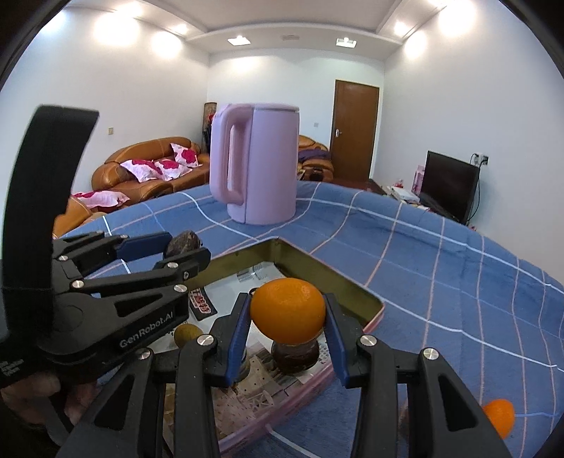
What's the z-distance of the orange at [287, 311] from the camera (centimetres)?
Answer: 9.7
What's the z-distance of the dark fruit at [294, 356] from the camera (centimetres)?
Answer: 14.0
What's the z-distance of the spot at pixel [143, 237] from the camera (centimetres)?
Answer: 14.8
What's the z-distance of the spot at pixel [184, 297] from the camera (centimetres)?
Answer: 9.7
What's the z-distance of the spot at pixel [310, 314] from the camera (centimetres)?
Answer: 9.7
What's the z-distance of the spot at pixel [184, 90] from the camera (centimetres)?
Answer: 285.4
